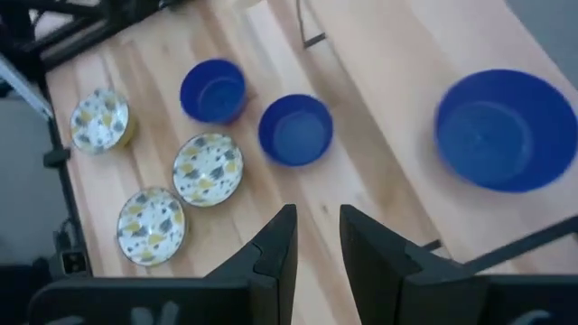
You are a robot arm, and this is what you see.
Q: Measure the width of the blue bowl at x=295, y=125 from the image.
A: The blue bowl at x=295, y=125 is approximately 12.1 centimeters in width.
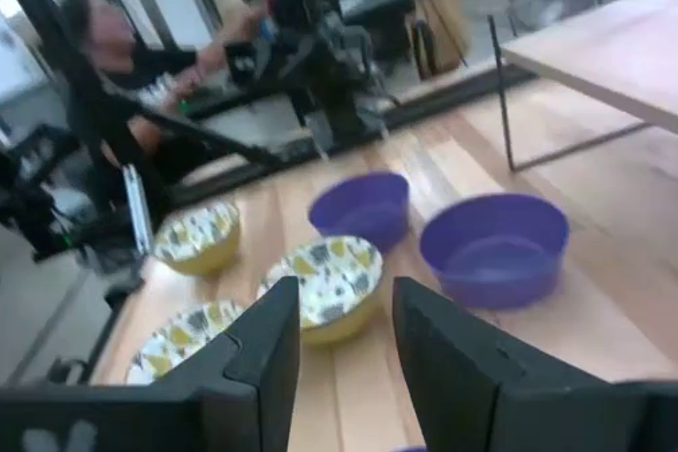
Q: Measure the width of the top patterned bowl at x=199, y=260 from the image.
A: The top patterned bowl at x=199, y=260 is approximately 11.7 centimeters in width.
